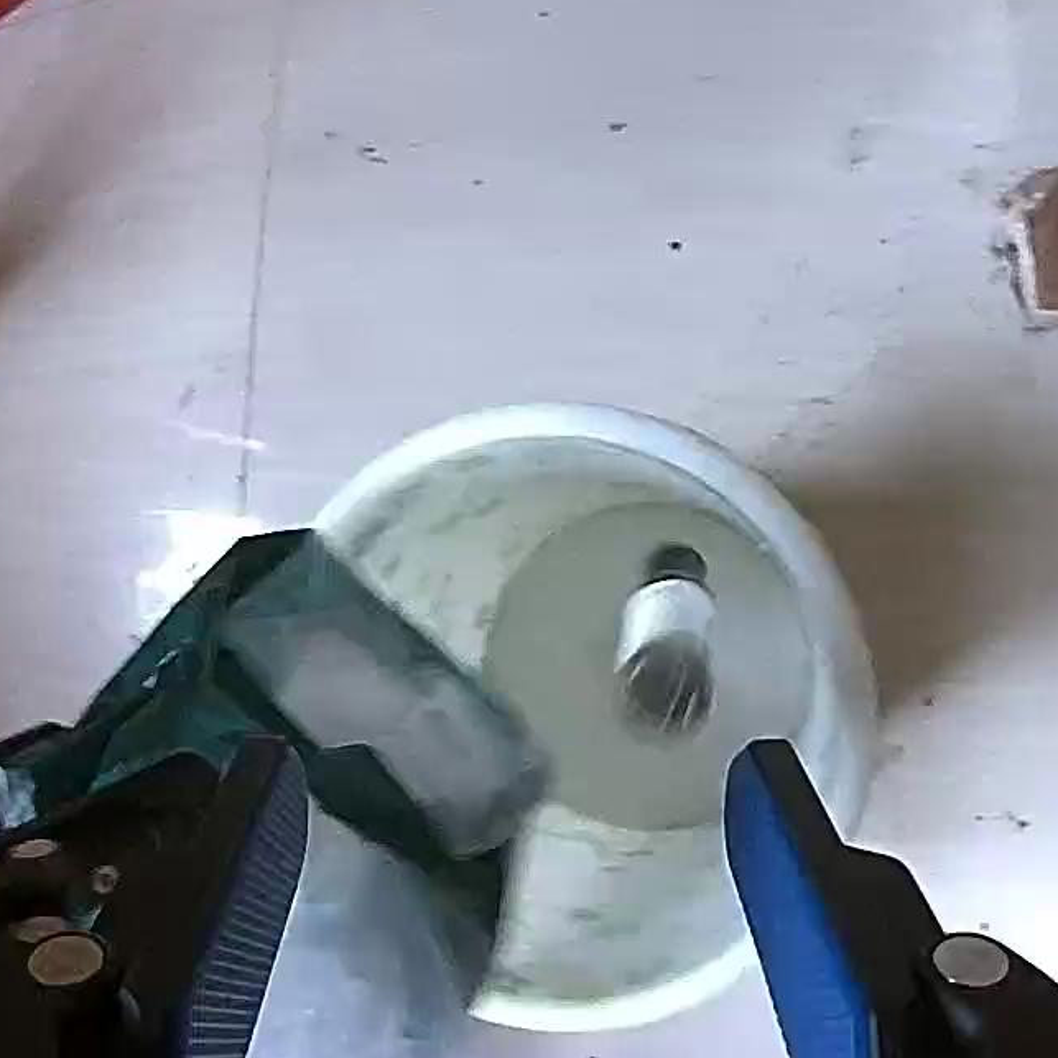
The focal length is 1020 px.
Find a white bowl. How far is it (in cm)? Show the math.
Pixel: (621, 925)
Edge pixels: (531, 405), (723, 986)
Size in pixels = √((723 − 531)² + (986 − 405)²) = 612 px
Actual size ≈ 17.9 cm
Depth = focal length × actual size / size in pixels = 1020 × 17.9 / 612 = 29.8 cm
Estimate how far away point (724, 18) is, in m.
0.448
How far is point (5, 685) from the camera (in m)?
0.560
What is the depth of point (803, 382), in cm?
43.6
